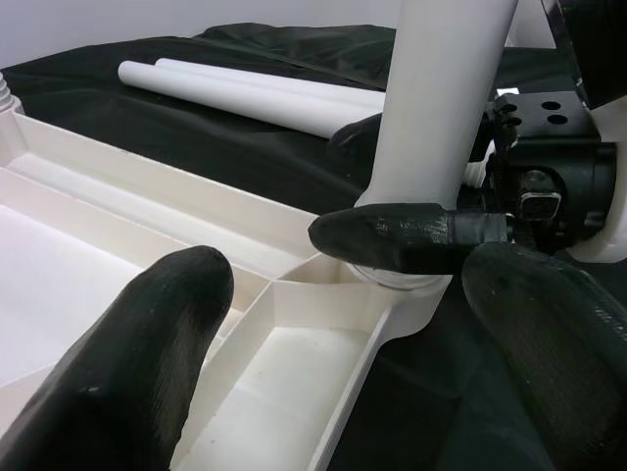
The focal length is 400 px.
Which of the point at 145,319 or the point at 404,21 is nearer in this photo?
the point at 145,319

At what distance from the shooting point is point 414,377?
7.45 inches

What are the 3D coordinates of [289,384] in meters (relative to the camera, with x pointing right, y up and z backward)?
(-0.013, -0.066, -0.179)

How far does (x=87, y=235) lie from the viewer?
243 mm

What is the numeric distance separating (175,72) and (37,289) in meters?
0.295

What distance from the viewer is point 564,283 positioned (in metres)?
0.072

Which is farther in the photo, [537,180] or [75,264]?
[75,264]

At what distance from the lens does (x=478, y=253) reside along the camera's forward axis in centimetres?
9.9

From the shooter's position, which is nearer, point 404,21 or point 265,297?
point 404,21

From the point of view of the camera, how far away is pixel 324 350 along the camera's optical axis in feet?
0.626

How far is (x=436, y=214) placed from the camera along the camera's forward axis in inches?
5.09

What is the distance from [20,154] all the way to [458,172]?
1.077ft

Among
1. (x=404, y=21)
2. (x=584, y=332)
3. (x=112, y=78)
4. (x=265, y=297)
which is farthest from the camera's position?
(x=112, y=78)

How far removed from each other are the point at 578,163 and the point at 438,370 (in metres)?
0.111

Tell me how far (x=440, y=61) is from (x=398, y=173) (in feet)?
0.146

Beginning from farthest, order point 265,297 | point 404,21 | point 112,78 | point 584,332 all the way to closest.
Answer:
1. point 112,78
2. point 265,297
3. point 404,21
4. point 584,332

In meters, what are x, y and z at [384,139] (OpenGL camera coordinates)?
(0.026, 0.039, -0.157)

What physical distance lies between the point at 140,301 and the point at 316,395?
12.5 cm

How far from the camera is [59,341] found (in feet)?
0.637

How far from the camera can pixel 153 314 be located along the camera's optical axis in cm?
6.6

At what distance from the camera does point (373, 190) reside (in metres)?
0.172

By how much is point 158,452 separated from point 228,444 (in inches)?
4.33

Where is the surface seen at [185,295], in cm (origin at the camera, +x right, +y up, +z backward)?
(-2.4, -1.1, -7.4)
